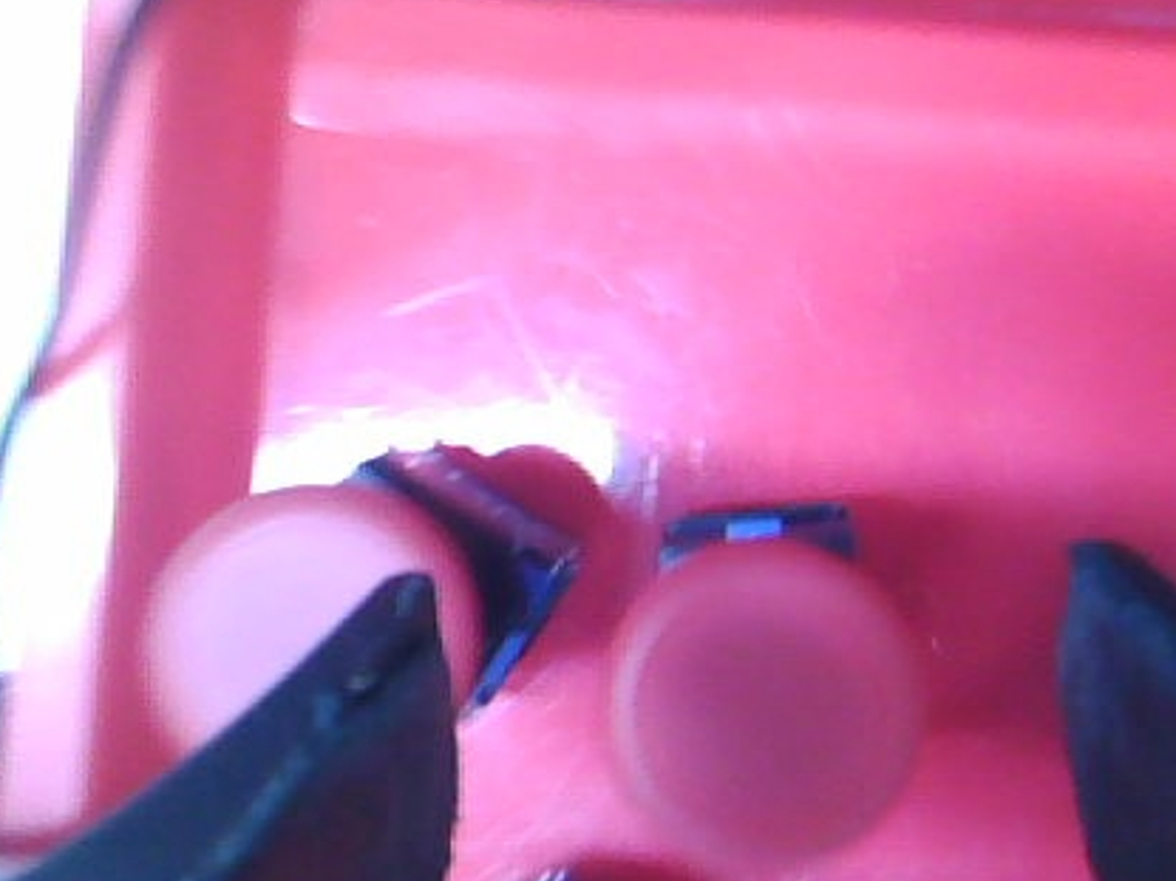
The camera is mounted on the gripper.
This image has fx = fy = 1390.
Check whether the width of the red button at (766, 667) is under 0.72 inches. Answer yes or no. no
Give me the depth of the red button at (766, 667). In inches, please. 6.5 inches
